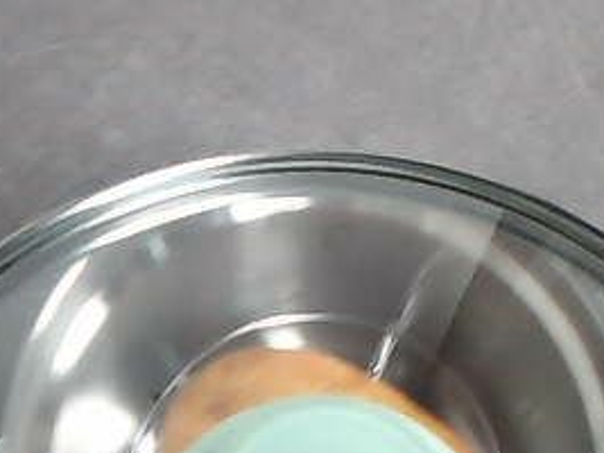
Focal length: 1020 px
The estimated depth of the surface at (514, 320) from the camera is 181 millimeters.
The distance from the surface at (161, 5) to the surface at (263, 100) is 75 millimeters.
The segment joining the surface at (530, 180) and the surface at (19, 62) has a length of 241 millimeters.
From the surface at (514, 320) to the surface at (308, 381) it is 39 millimeters.
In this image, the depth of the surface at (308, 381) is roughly 189 millimeters.
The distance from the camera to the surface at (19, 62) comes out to 482 millimeters.
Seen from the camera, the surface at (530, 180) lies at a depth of 462 millimeters.
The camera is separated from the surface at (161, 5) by 505 millimeters.
